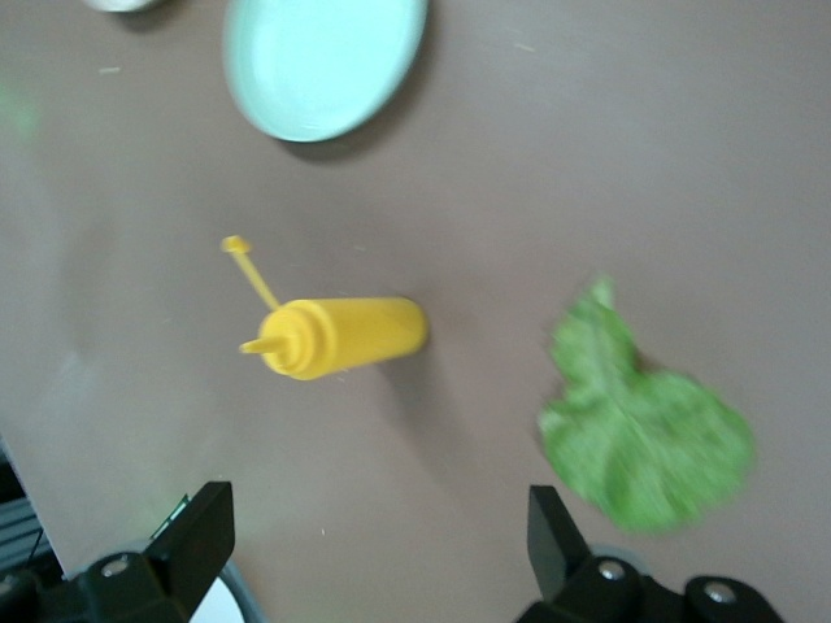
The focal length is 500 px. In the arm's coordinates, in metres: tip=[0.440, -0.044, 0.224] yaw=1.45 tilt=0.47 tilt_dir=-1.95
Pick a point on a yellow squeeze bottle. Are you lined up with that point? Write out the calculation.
Yellow squeeze bottle: at (316, 338)
Going straight down, the gripper lands at: (540, 393)
Offset right in the picture ≈ -0.094 m
Offset up in the picture ≈ 0.047 m
Picture right, in the arm's axes = (cos(yaw), sin(yaw)) = (cos(1.45), sin(1.45)) = (0.121, 0.993)
Picture up, in the arm's axes = (-sin(yaw), cos(yaw)) = (-0.993, 0.121)
Move = offset right × picture right + offset up × picture up = -0.094 × (0.121, 0.993) + 0.047 × (-0.993, 0.121) = (-0.058, -0.088) m
New position = tip + move = (0.440, -0.044) + (-0.058, -0.088) = (0.382, -0.132) m
Distance to move = √((-0.058)² + (-0.088)²) = 0.105 m
Lined up (within 0.02 m)? 0.105 ≥ 0.02, so no
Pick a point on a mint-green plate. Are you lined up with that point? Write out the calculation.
Mint-green plate: at (313, 65)
Going straight down, the gripper lands at: (540, 393)
Offset right in the picture ≈ -0.199 m
Offset up in the picture ≈ 0.285 m
Picture right, in the arm's axes = (cos(yaw), sin(yaw)) = (cos(1.45), sin(1.45)) = (0.121, 0.993)
Picture up, in the arm's axes = (-sin(yaw), cos(yaw)) = (-0.993, 0.121)
Move = offset right × picture right + offset up × picture up = -0.199 × (0.121, 0.993) + 0.285 × (-0.993, 0.121) = (-0.307, -0.163) m
New position = tip + move = (0.440, -0.044) + (-0.307, -0.163) = (0.133, -0.207) m
Distance to move = √((-0.307)² + (-0.163)²) = 0.348 m
Lined up (within 0.02 m)? 0.348 ≥ 0.02, so no
